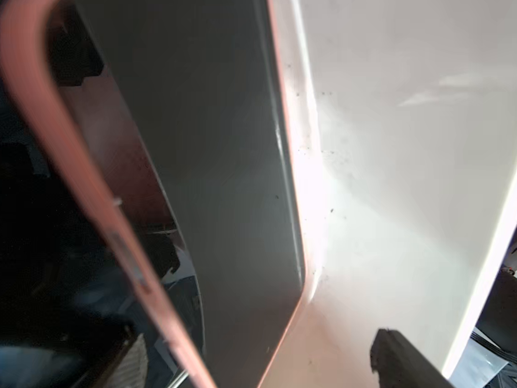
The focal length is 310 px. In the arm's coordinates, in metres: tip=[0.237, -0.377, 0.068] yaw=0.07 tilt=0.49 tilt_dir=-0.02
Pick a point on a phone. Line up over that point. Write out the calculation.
Phone: pixel (153, 28)
Spot straight below the gripper: (221, 269)
Gap right in the picture ≈ -0.014 m
Gap up in the picture ≈ 0.084 m
Picture right, in the arm's axes = (cos(yaw), sin(yaw)) = (cos(0.07), sin(0.07)) = (0.998, 0.070)
Picture up, in the arm's axes = (-sin(yaw), cos(yaw)) = (-0.070, 0.998)
Move = gap right × picture right + gap up × picture up = -0.014 × (0.998, 0.070) + 0.084 × (-0.070, 0.998) = (-0.020, 0.083) m
Goal = tip + move = (0.237, -0.377) + (-0.020, 0.083) = (0.217, -0.294) m
Distance to move = √((-0.020)² + 0.083²) = 0.085 m
Lined up already (within 0.02 m)? 0.085 ≥ 0.02, so no
